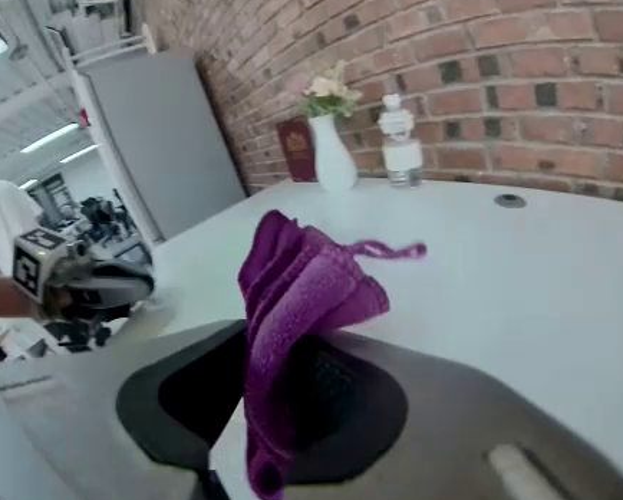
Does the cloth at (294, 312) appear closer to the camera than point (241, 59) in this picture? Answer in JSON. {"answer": true}
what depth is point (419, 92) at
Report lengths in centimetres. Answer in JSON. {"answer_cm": 39.3}
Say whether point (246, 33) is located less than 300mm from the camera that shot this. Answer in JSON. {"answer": false}
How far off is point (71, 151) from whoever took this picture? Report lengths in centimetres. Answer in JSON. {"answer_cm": 246.7}
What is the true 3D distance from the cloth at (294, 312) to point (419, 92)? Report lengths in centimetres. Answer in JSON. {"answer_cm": 53.7}
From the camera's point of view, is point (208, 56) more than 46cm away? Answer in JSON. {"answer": true}
